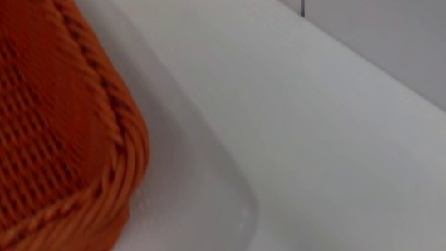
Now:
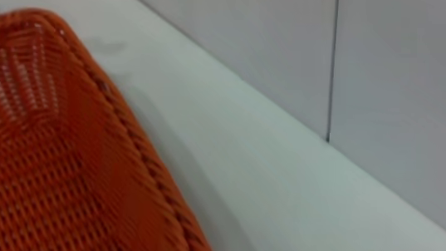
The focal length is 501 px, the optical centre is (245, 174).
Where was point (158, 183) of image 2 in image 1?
[81, 46]
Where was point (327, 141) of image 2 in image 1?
[302, 16]
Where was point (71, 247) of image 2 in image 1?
[2, 143]
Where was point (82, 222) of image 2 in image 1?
[15, 115]
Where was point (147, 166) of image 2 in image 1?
[68, 28]
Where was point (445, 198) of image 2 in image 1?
[438, 67]
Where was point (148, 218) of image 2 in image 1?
[77, 95]
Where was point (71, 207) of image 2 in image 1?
[3, 99]
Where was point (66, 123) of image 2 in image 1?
out of view
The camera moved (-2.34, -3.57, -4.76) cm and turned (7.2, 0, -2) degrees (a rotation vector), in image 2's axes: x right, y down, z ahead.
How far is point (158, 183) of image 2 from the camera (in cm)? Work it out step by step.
In image 1: (81, 46)
Lens distortion: small
With the camera's turn undone = (81, 46) rotated by (-7.2, 0, 2) degrees = (88, 106)
Disparity in y = 106 − 183 = -77 px
Pixels from centre = 106 − 174 = -68 px
Depth = (focal length × move down − pixels from centre × move ahead) / disparity = (501 × (-3.57) − (-68) × (-4.76)) / (-77) = (-1788.57 − 323.68) / (-77) = -2112.25 / (-77) = 27.4 cm
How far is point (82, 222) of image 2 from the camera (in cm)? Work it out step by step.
In image 1: (15, 115)
Lens distortion: small
With the camera's turn undone = (15, 115) rotated by (-7.2, 0, 2) degrees = (18, 170)
Disparity in x = 18 − 82 = -64 px
Pixels from centre = 18 − 245 = -227 px
Depth = (focal length × move right − pixels from centre × move ahead) / disparity = (501 × (-2.34) − (-227) × (-4.76)) / (-64) = (-1172.34 − 1080.52) / (-64) = -2252.86 / (-64) = 35.2 cm
